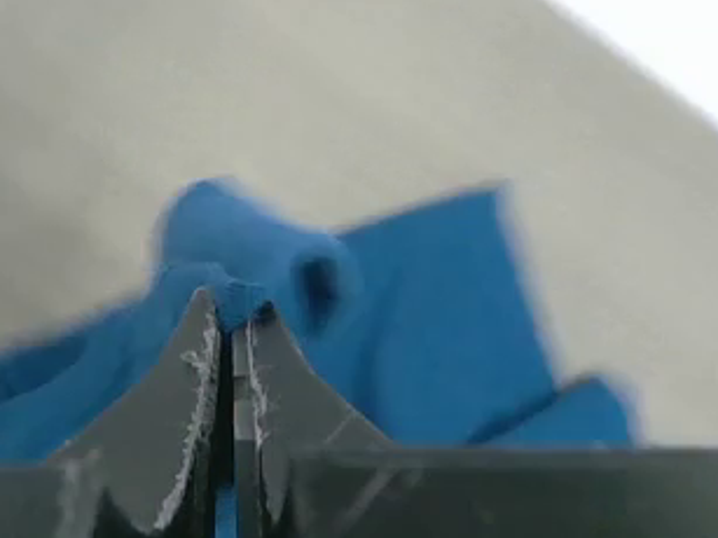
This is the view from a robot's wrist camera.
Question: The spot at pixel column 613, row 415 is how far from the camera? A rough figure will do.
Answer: I'd say 0.54 m.

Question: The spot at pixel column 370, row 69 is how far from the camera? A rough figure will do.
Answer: I'd say 0.54 m.

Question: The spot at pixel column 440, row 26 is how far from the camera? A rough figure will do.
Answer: I'd say 0.57 m.

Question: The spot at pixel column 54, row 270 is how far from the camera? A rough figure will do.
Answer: I'd say 0.44 m.

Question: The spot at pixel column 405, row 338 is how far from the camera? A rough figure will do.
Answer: I'd say 0.51 m.

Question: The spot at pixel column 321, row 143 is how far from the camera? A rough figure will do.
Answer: I'd say 0.52 m.

